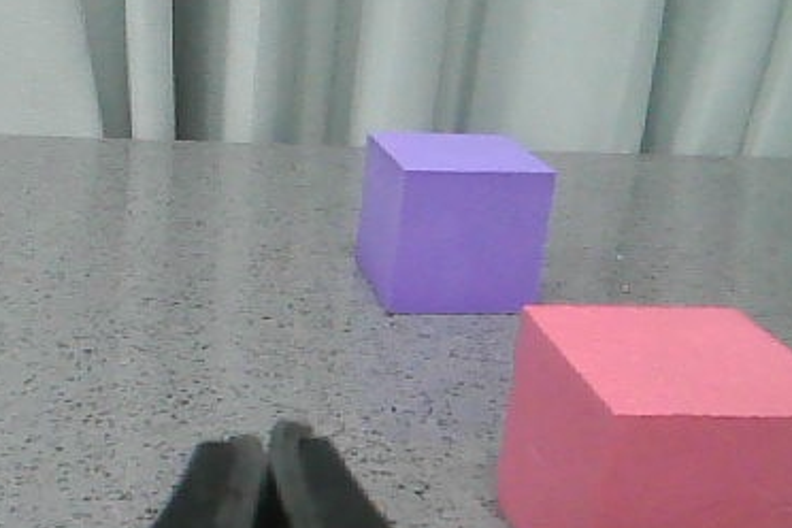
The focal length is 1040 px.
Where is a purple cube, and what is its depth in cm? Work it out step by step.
Pixel: (456, 205)
Edge pixels: (361, 220), (546, 227)
Size in pixels = √((546 - 361)² + (227 - 220)²) = 185 px
Actual size ≈ 7.7 cm
Distance = focal length × actual size / size in pixels = 1040 × 7.7 / 185 = 43.3 cm
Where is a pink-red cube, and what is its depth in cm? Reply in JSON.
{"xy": [678, 473], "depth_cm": 22.8}
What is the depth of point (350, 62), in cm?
68.1
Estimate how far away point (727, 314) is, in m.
0.278
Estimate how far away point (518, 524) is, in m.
0.277
